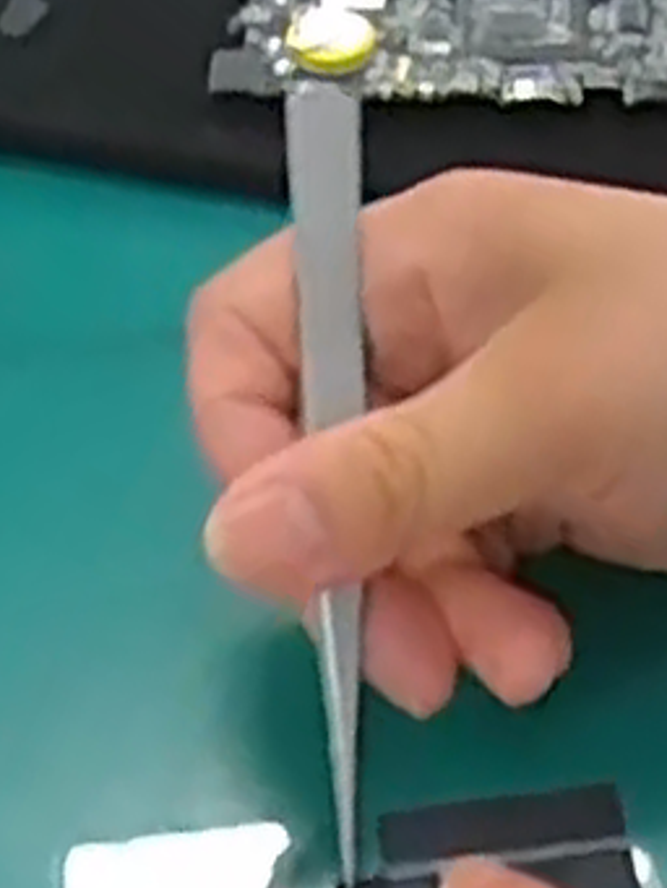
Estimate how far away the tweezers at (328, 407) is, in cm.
28.5
